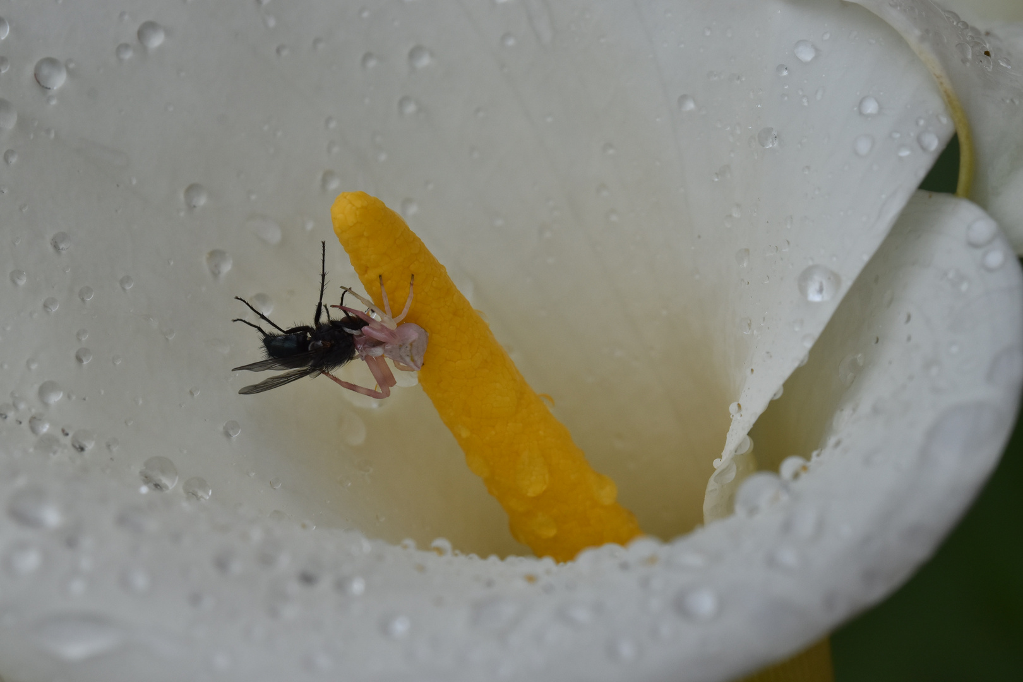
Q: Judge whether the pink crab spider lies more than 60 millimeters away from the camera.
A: Yes.
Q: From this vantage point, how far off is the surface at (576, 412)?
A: It's about 172 millimeters away.
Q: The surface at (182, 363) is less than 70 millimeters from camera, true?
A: No.
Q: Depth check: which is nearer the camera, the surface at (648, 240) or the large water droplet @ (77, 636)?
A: Looks like the large water droplet @ (77, 636).
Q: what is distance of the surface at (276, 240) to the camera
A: It's roughly 147 millimeters from the lens.
